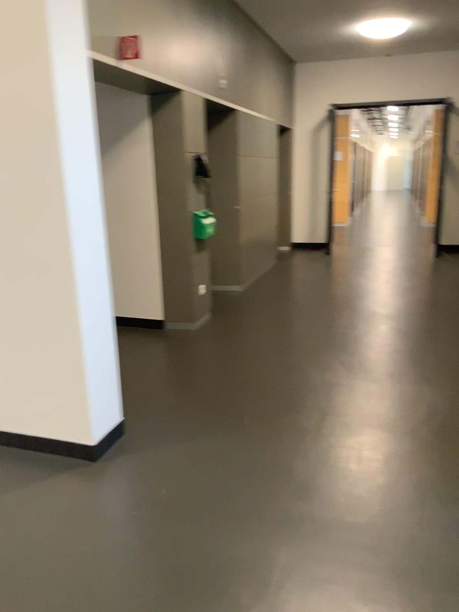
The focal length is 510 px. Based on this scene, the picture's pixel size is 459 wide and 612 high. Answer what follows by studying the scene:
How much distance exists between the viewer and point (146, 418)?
3062 millimetres

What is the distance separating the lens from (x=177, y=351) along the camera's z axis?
4.19m

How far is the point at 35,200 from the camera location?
2.35 m

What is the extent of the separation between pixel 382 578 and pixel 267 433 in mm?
1111

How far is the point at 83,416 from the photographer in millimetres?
2576

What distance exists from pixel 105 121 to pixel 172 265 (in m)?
1.36

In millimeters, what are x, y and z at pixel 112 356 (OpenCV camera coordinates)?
(-658, 290, 2826)

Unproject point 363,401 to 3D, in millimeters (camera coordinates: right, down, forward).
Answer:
(839, 615, 3203)

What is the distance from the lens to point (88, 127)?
2.42 meters

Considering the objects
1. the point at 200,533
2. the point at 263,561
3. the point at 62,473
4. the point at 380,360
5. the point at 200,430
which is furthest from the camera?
the point at 380,360

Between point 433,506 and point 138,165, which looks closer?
point 433,506

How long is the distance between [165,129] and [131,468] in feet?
9.52

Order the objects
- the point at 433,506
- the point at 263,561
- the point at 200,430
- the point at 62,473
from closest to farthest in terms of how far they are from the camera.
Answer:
the point at 263,561
the point at 433,506
the point at 62,473
the point at 200,430

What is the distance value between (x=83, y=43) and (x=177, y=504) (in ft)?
7.04

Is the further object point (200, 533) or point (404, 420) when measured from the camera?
point (404, 420)

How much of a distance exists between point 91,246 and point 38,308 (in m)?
0.40

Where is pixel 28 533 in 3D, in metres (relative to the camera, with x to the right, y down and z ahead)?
(-0.84, 0.95, 2.11)

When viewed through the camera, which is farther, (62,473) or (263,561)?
(62,473)

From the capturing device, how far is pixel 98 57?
303 cm

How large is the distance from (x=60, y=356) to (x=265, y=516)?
1.25 metres

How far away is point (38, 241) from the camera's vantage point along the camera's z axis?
240 centimetres

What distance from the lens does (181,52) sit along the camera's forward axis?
4.15 m

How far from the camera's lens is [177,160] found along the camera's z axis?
4.40 metres
